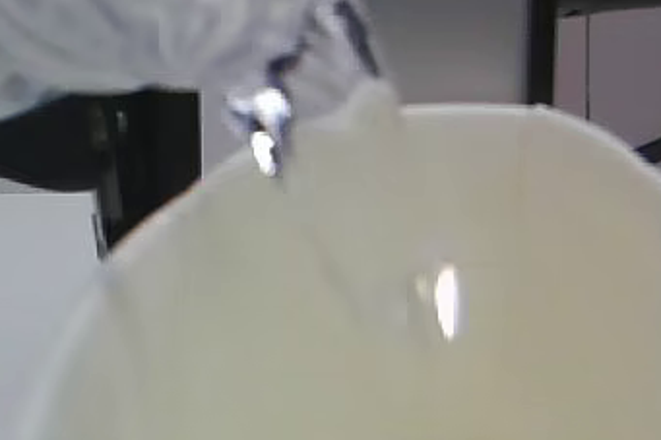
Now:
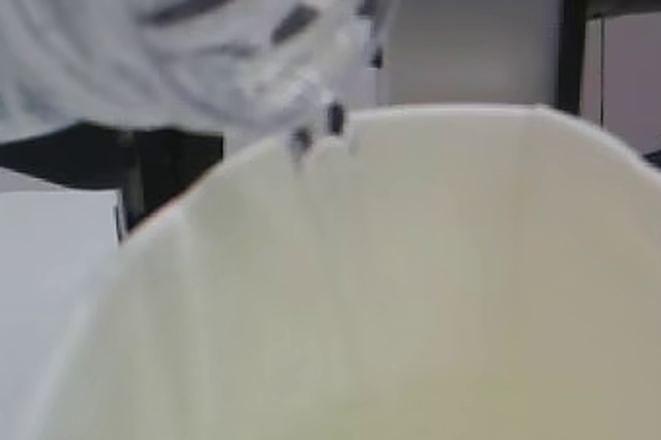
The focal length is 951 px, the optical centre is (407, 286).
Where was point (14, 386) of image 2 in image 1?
[0, 389]
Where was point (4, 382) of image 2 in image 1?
out of view
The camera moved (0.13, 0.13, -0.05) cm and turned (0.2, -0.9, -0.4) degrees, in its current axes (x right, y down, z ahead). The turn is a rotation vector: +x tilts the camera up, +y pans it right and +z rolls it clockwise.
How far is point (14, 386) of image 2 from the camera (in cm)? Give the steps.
Match in image 1: (0, 389)
Lens distortion: small
With the camera's turn undone = (0, 389) rotated by (-0.2, 0.9, 0.4) degrees = (17, 389)
Disparity in x = 17 - 14 = 3 px, too small to triangulate
Depth by eye: about 46.5 cm
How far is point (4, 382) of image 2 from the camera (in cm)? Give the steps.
Match in image 1: out of view, so can't triangulate
Depth by eye: about 46.9 cm
